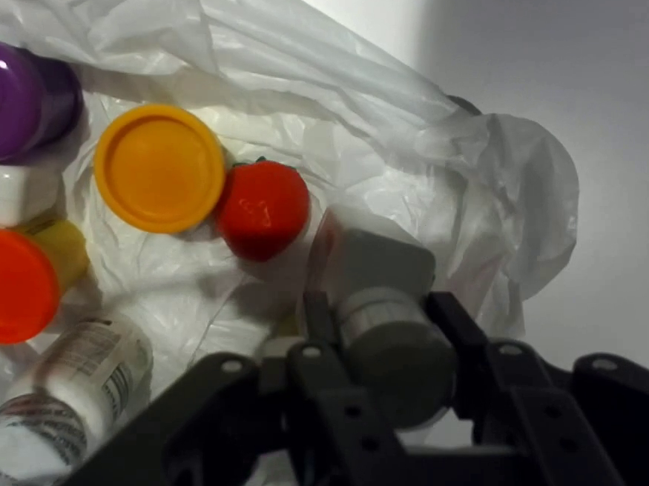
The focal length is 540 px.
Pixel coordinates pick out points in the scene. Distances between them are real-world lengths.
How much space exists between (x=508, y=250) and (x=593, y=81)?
0.301 ft

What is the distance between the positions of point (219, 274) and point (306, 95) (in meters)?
0.105

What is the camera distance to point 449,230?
26.6cm

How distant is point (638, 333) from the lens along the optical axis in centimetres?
29.8

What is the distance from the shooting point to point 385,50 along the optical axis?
25.3cm

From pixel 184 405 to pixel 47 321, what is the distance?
15.4cm

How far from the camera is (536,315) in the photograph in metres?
0.294

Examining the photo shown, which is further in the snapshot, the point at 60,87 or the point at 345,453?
the point at 60,87

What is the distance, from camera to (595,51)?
0.848 feet

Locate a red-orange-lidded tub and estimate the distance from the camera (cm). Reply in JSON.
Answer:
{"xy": [0, 284], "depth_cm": 22.3}

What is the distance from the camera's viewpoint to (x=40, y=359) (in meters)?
0.235

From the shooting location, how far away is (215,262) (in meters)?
0.276

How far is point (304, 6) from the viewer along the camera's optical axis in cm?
24.7

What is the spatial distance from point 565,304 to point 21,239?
26.3cm

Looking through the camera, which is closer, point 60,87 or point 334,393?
point 334,393

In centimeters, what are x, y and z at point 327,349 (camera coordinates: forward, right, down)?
(12.8, 0.1, 2.5)

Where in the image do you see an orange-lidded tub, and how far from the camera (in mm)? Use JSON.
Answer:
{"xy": [160, 167], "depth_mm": 212}

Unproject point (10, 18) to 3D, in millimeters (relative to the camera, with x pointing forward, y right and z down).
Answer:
(192, -115, -82)
